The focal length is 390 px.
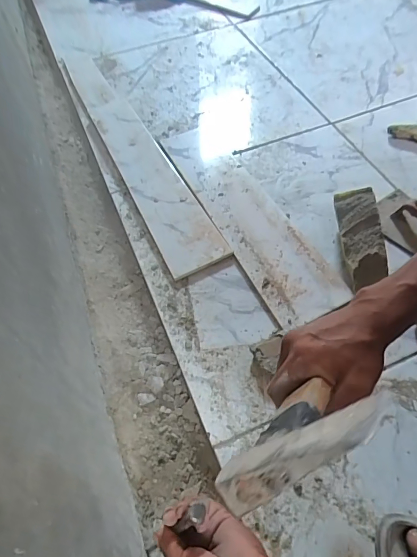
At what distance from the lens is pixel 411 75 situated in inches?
37.03

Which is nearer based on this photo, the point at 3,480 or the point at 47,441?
the point at 3,480

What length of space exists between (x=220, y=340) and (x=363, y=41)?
927 millimetres

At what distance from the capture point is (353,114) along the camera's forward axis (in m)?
0.86

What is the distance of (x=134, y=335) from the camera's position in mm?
626

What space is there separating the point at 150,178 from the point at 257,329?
0.36 meters

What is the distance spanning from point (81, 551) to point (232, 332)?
369mm

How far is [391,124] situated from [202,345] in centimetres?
63.0

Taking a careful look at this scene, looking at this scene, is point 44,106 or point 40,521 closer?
point 40,521

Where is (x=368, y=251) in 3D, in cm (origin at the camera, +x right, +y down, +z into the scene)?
(24.6, -4.2, 59.4)

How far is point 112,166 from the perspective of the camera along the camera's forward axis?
2.510ft

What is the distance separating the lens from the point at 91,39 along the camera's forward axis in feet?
3.33

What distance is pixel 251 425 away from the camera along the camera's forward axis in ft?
1.68

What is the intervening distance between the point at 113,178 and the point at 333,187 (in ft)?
1.40

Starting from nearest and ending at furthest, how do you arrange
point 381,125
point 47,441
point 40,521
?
point 40,521 → point 47,441 → point 381,125

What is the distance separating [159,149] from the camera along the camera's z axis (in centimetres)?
78.0

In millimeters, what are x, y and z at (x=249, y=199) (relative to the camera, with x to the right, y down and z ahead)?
(76, -144, 710)

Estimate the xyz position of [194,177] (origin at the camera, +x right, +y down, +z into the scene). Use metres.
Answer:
(-0.027, -0.196, 0.746)

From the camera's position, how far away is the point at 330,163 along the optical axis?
77.4 cm

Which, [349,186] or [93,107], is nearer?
[349,186]

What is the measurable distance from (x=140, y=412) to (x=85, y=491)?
271mm

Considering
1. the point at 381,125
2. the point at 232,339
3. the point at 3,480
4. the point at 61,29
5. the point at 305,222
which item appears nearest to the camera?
the point at 3,480

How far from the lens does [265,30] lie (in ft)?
3.37
